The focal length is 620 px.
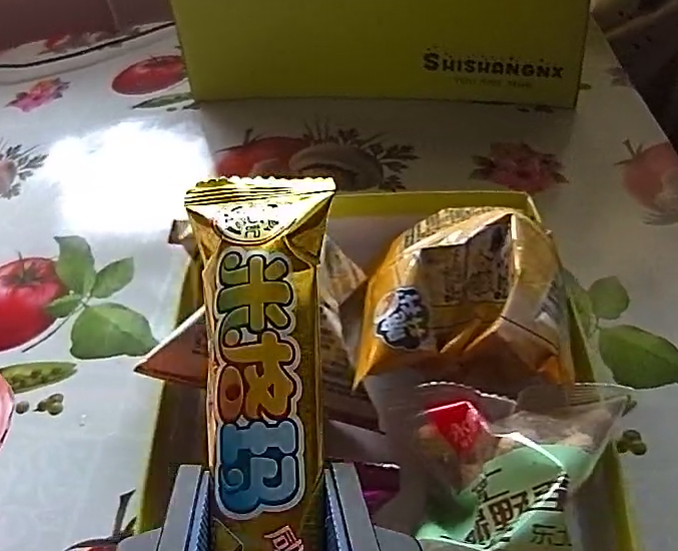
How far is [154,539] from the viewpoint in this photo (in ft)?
0.295

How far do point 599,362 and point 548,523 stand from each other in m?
0.127

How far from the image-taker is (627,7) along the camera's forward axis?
0.514 metres

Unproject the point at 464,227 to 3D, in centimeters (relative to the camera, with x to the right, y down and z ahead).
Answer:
(4.5, -1.7, 21.8)

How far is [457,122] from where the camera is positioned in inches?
15.24

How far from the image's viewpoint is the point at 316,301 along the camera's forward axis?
0.422ft

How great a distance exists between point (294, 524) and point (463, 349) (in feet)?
0.362

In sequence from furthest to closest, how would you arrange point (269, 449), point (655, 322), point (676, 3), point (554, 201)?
point (676, 3) → point (554, 201) → point (655, 322) → point (269, 449)

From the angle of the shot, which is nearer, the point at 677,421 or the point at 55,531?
the point at 55,531

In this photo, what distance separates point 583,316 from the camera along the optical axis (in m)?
0.270

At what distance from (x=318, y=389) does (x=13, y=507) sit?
17.2 cm

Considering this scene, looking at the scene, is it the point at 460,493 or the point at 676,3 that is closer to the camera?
the point at 460,493

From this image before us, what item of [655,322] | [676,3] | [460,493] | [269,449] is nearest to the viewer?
[269,449]

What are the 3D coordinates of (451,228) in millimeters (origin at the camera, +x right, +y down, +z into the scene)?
(41, -17, 223)

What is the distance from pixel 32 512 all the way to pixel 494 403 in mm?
180

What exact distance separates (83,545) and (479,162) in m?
0.289

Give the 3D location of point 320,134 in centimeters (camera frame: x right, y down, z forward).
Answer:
(-1.0, -8.9, 38.3)

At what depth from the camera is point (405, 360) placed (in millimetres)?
199

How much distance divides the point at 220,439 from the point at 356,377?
94 mm

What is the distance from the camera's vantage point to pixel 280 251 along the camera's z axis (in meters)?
0.130

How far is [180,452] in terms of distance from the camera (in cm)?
21.2

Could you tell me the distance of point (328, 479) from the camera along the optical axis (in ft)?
0.372

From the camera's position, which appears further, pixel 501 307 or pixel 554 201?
pixel 554 201
